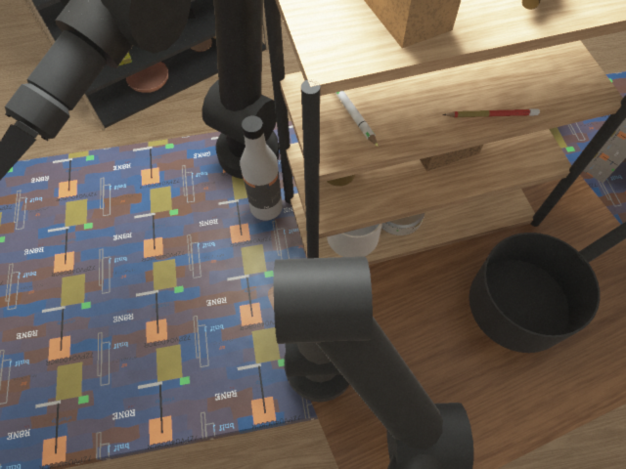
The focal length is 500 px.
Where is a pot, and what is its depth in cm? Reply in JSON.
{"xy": [538, 289], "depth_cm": 84.7}
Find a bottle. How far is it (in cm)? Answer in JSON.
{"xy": [260, 172], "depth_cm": 79.0}
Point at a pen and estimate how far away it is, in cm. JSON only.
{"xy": [357, 116], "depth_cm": 61.8}
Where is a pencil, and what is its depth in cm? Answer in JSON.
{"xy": [493, 113], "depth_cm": 62.5}
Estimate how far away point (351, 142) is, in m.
0.61
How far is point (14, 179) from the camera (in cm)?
96.4
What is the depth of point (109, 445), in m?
0.74
